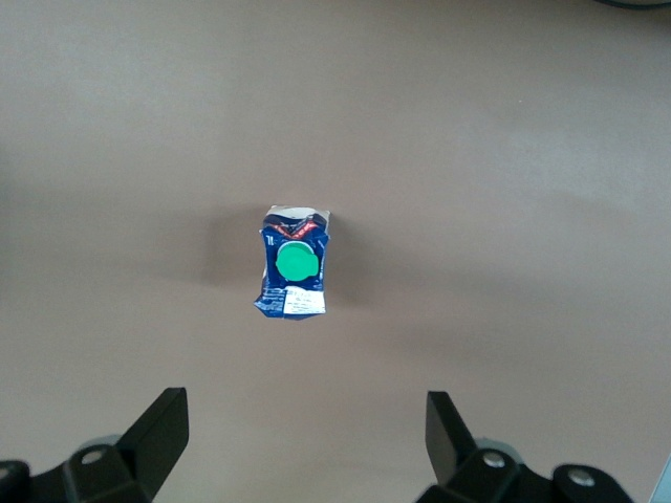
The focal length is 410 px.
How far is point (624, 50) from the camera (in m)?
0.499
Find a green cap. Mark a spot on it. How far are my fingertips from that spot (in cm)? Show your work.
Where the fingertips would meet: pixel (311, 400), depth ≈ 16.4 cm
Green cap: pixel (297, 262), depth ≈ 34.0 cm
Forward = object depth − fingertip depth = 34.0 − 16.4 = 17.6 cm
Right of the fingertips ≈ -2.4 cm
Down from the fingertips ≈ -5.2 cm
Total distance = √(forward² + right² + down²) = √(17.6² + (-2.4)² + (-5.2)²) = 18.5 cm
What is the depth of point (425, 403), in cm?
59.4
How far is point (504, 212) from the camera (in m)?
0.537
